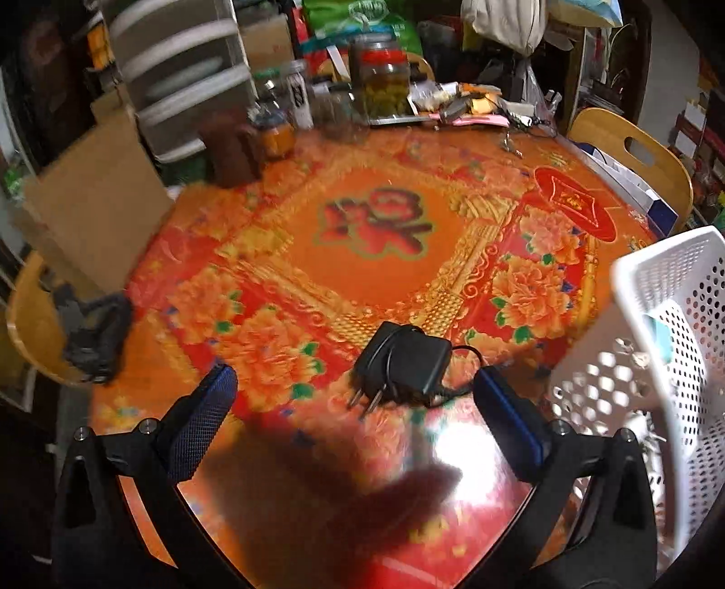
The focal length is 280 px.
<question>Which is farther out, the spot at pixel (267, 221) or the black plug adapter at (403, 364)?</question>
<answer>spot at pixel (267, 221)</answer>
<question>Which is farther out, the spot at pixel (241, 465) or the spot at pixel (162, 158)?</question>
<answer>spot at pixel (162, 158)</answer>
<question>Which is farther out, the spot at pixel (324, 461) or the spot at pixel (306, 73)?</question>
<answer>spot at pixel (306, 73)</answer>
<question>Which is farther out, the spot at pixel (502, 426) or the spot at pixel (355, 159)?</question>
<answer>spot at pixel (355, 159)</answer>
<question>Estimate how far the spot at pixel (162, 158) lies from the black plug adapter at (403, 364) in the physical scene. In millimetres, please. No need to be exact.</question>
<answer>532</answer>
